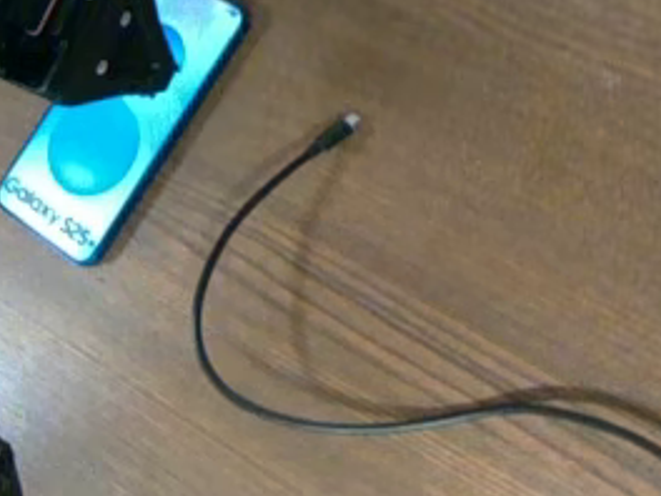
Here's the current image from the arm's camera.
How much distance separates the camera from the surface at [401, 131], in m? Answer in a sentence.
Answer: Relative to the camera, the surface at [401, 131] sits at a depth of 0.403m.
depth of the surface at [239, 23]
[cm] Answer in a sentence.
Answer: Looking through the camera, the surface at [239, 23] is about 43.0cm away.
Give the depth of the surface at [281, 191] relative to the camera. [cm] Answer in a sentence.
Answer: The distance from the camera to the surface at [281, 191] is 41.7cm.
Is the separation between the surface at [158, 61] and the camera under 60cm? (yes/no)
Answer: Yes
